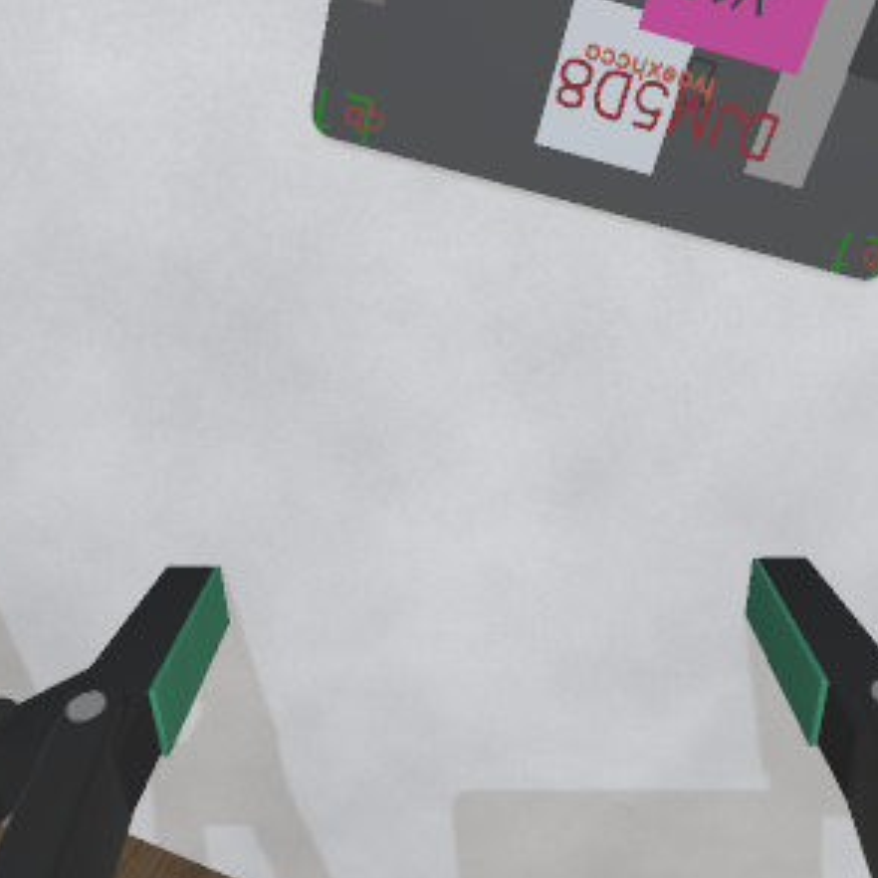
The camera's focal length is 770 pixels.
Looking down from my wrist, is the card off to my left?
no

